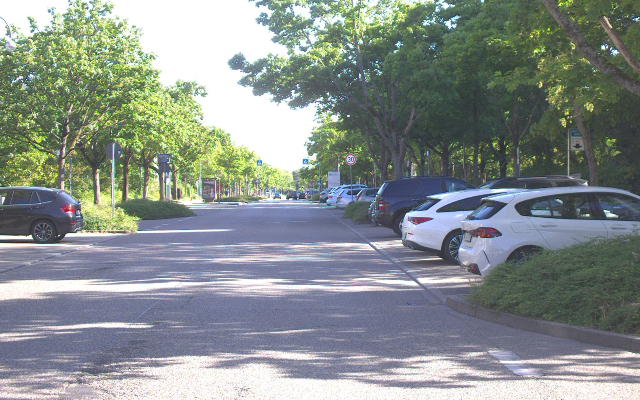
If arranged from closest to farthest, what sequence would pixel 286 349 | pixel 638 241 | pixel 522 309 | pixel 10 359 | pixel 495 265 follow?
pixel 10 359 < pixel 286 349 < pixel 522 309 < pixel 638 241 < pixel 495 265

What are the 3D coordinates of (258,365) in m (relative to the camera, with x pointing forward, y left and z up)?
(10.22, 0.53, -1.43)

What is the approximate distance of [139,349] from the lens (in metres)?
11.2

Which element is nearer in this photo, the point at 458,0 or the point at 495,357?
the point at 495,357

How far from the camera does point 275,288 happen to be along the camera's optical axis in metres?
18.1

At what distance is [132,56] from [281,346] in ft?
163

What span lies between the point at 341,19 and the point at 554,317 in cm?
4616

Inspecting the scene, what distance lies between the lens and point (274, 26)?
48.3 metres

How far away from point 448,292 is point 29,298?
6.17 meters

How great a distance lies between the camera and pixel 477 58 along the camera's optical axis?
34.4 metres

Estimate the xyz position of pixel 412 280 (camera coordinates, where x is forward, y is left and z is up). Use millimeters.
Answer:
(19990, -1577, -1365)

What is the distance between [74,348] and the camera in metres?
11.1

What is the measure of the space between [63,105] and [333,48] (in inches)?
1127

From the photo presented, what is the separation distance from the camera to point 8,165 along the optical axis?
6033 centimetres

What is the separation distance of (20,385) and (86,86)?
174ft

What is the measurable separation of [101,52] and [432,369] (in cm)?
5411

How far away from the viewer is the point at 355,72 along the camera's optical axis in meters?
57.6

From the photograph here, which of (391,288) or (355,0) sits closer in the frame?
(391,288)

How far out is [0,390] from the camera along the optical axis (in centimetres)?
881

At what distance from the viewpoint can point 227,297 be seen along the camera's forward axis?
54.4ft

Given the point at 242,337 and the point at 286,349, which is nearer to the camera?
the point at 286,349

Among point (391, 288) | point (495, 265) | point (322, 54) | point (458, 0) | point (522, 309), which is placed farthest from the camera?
point (458, 0)

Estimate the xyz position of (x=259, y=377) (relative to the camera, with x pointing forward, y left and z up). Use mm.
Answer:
(9522, 489, -1435)
